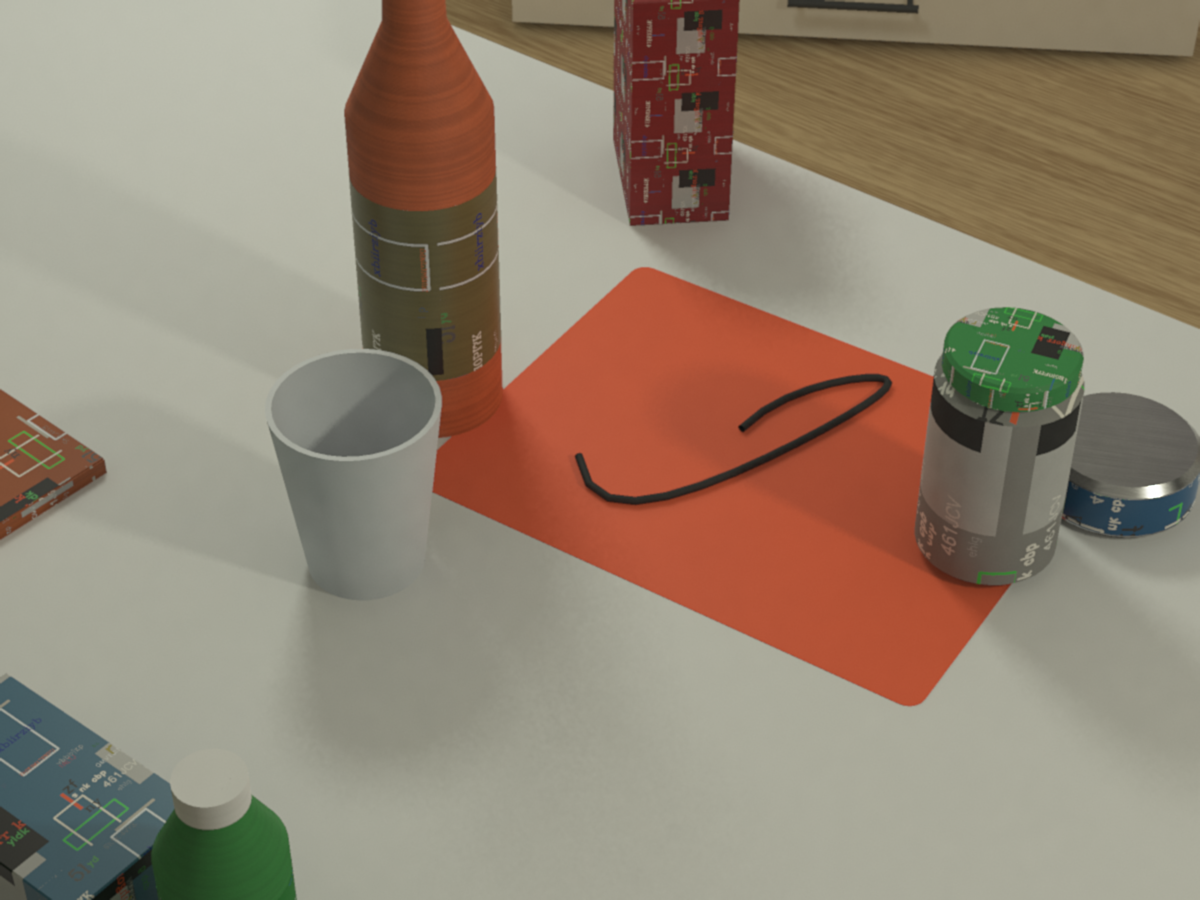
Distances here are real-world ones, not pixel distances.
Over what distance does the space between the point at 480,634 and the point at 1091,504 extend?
0.321 metres

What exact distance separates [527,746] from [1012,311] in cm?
31.8

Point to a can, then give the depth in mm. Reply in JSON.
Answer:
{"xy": [1131, 467], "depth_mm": 1196}

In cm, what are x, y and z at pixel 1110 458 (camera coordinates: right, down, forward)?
(26.4, 0.4, 120.1)

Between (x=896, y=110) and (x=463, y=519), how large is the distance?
1758 mm

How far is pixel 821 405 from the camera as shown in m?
1.288

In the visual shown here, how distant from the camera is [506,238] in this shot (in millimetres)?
1408

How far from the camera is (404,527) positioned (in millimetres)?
1141

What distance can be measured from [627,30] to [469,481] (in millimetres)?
301

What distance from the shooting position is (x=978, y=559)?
3.810ft

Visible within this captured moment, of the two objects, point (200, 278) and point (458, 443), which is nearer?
point (458, 443)

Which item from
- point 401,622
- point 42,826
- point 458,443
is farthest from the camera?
point 458,443

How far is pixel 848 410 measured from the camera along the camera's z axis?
4.192ft

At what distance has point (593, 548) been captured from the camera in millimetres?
1199

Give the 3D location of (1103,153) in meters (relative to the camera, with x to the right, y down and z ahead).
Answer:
(0.605, -0.356, 2.786)

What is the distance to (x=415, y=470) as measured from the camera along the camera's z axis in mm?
1118

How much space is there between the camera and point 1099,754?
1.093 meters

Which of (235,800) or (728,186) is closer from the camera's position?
(235,800)
